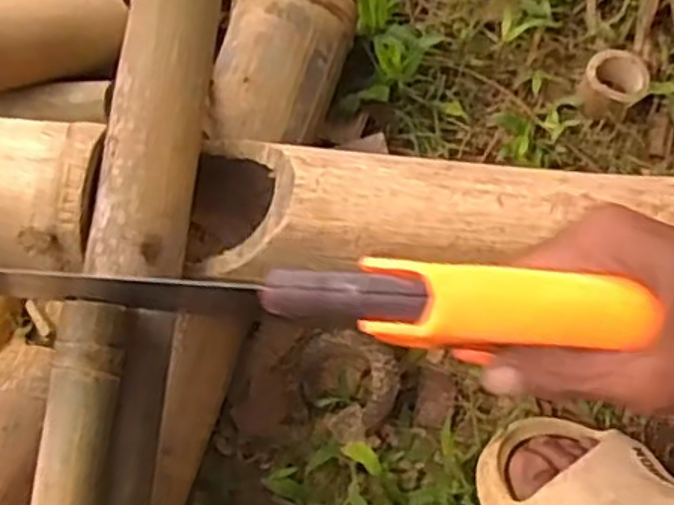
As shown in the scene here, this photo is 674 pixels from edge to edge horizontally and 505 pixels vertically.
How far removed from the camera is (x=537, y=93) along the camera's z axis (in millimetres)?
657

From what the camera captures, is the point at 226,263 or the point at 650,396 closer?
the point at 650,396

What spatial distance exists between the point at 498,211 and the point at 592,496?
18.0cm

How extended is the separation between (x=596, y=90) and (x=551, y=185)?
19.3cm

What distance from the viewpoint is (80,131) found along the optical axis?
0.48 meters

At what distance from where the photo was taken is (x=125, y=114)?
459 mm

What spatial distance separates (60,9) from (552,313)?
41.0cm

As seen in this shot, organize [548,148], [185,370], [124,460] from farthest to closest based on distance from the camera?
1. [548,148]
2. [185,370]
3. [124,460]

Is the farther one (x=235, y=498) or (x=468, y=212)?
(x=235, y=498)

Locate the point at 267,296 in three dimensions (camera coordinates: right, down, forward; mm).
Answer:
(-28, 18, 331)

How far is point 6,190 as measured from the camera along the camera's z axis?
0.45 metres

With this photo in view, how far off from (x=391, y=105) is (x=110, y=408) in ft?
1.12

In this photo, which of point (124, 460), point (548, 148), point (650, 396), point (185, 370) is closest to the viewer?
point (650, 396)

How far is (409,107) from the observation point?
0.66 metres

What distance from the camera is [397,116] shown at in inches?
25.74

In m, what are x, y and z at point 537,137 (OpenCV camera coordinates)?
(0.154, -0.088, 0.645)

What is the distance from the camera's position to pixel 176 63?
1.552ft

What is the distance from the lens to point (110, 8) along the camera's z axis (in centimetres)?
59.5

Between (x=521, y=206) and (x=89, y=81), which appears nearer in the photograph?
(x=521, y=206)

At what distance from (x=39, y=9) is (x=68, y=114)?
68 millimetres

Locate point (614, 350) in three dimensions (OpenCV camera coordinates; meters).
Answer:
(0.100, 0.035, 0.298)

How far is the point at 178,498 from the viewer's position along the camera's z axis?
20.00 inches

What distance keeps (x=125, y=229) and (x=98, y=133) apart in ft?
0.22
